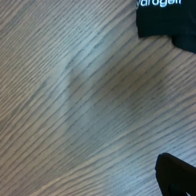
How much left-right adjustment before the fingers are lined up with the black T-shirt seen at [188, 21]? 4.6 inches right
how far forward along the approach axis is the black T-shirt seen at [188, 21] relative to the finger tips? approximately 4.8 inches
